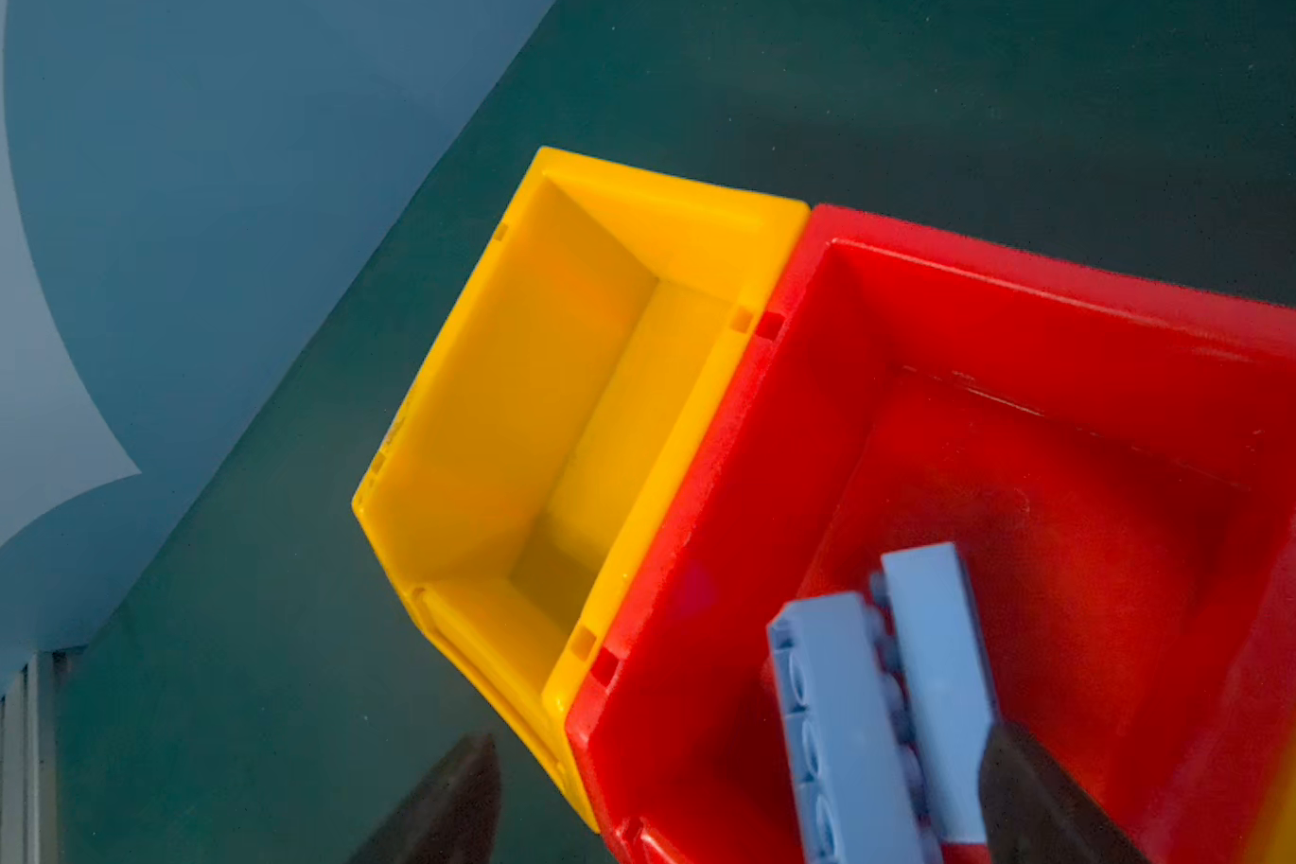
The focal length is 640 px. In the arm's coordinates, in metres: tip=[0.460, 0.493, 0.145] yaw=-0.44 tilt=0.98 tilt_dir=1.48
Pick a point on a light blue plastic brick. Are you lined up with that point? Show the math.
Light blue plastic brick: pixel (872, 850)
Spot straight below the gripper: (845, 750)
Offset right in the picture ≈ 0.004 m
Offset up in the picture ≈ -0.019 m
Picture right, in the arm's axes = (cos(yaw), sin(yaw)) = (cos(-0.44), sin(-0.44)) = (0.905, -0.426)
Picture up, in the arm's axes = (-sin(yaw), cos(yaw)) = (0.426, 0.905)
Move = offset right × picture right + offset up × picture up = 0.004 × (0.905, -0.426) + (-0.019) × (0.426, 0.905) = (-0.004, -0.019) m
New position = tip + move = (0.460, 0.493) + (-0.004, -0.019) = (0.456, 0.474) m
Distance to move = √((-0.004)² + (-0.019)²) = 0.019 m
Lined up (within 0.02 m)? 0.019 < 0.02, so yes
